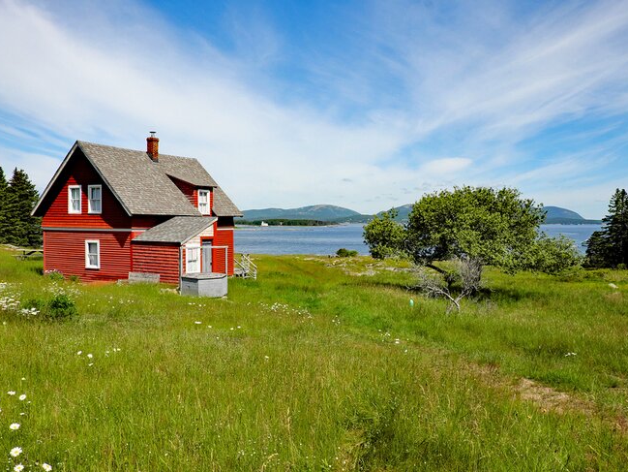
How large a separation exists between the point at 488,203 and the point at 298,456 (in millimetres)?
26303

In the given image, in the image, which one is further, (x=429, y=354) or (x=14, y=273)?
(x=14, y=273)

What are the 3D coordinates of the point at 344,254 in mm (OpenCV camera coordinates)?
(5654, 3351, 71787)

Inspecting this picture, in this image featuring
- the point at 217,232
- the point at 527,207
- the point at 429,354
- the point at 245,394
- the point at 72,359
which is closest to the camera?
the point at 245,394

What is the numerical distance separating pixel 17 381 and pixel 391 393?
5470 millimetres

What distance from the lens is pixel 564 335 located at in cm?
1331

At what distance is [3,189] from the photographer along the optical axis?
6572 cm

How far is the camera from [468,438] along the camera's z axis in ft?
14.3

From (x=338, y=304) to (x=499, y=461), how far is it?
16755 millimetres

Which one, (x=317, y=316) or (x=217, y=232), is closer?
(x=317, y=316)

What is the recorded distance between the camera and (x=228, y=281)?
2828cm

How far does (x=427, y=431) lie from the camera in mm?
4521

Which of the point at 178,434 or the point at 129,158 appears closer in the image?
the point at 178,434

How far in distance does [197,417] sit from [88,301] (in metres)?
13.1

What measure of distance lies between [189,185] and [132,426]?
2856 centimetres

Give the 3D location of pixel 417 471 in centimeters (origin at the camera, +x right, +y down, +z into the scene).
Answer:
(103, 234, 392)

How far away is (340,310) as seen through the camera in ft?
63.5

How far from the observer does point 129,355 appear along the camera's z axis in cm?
752

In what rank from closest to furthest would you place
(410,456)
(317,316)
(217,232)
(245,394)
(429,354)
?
(410,456) < (245,394) < (429,354) < (317,316) < (217,232)

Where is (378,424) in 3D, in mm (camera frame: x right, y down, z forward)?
(761, 2207, 4625)

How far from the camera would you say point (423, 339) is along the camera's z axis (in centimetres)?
1355

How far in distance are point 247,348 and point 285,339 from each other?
5.83ft

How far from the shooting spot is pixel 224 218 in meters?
33.6
